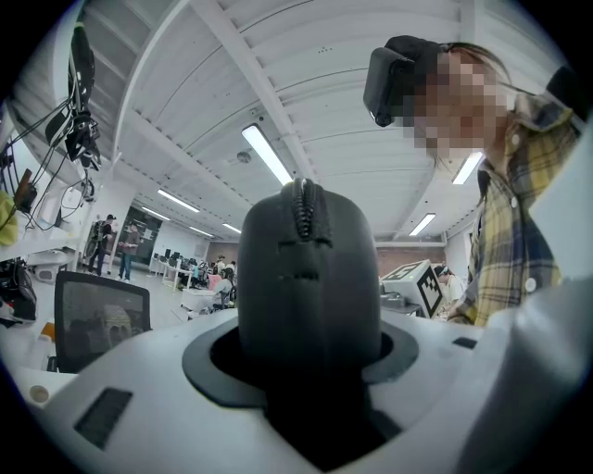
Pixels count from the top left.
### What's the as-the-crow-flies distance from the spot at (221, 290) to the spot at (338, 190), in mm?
2993

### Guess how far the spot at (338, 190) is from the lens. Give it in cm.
285.6

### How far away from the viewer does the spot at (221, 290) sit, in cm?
216.5

